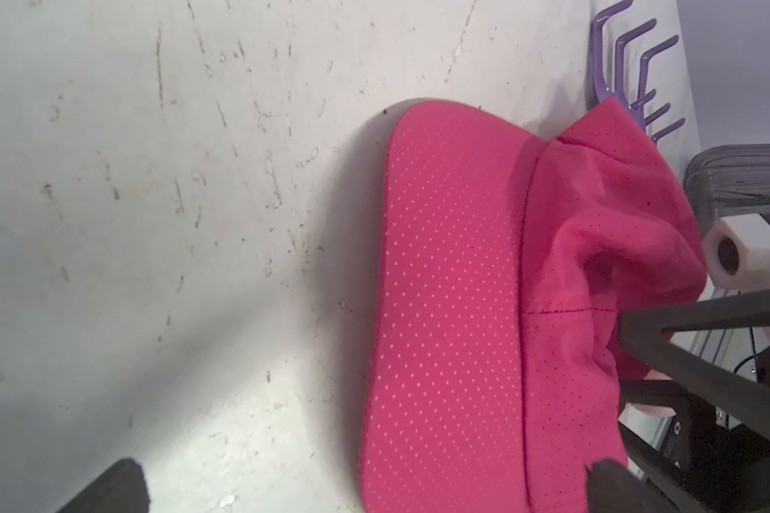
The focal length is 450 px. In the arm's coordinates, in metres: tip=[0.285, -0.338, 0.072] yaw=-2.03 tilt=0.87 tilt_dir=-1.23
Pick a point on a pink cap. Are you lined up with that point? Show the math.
Pink cap: at (537, 236)
Going straight down, the gripper lands at: (258, 426)
Error right in the picture ≈ 0.106 m
Error up in the picture ≈ 0.059 m
Picture right, in the arm's axes = (cos(yaw), sin(yaw)) = (cos(-2.03), sin(-2.03)) = (-0.443, -0.896)
Picture up, in the arm's axes = (-sin(yaw), cos(yaw)) = (0.896, -0.443)
Move = error right * picture right + error up * picture up = 0.106 * (-0.443, -0.896) + 0.059 * (0.896, -0.443) = (0.006, -0.121) m
Target = tip + move = (0.285, -0.338) + (0.006, -0.121) = (0.291, -0.459) m
Distance to move = sqrt(0.006^2 + (-0.121)^2) = 0.121 m
Lined up (within 0.02 m)? 0.121 >= 0.02, so no
